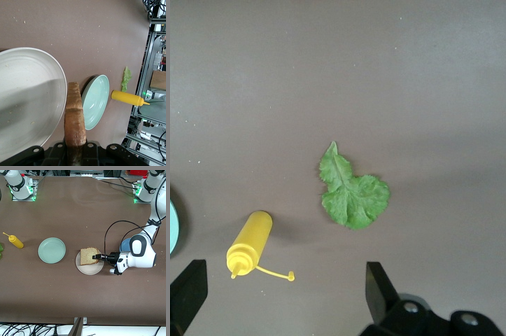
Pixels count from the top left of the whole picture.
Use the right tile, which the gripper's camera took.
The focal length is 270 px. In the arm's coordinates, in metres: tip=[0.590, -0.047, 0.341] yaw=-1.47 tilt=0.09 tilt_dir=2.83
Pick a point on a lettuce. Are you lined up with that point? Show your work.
Lettuce: pixel (353, 194)
Where the gripper would land: (305, 164)
Gap right in the image ≈ 0.087 m
Gap up in the image ≈ -0.056 m
Image right, in the arm's axes = (cos(yaw), sin(yaw)) = (cos(-1.47), sin(-1.47)) = (0.101, -0.995)
Image up, in the arm's axes = (-sin(yaw), cos(yaw)) = (0.995, 0.101)
Move = gap right × image right + gap up × image up = 0.087 × (0.101, -0.995) + (-0.056) × (0.995, 0.101) = (-0.047, -0.092) m
Goal = tip + move = (0.590, -0.047) + (-0.047, -0.092) = (0.543, -0.139) m
Length of the move = √((-0.047)² + (-0.092)²) = 0.103 m
Lined up (within 0.02 m)? 0.103 ≥ 0.02, so no
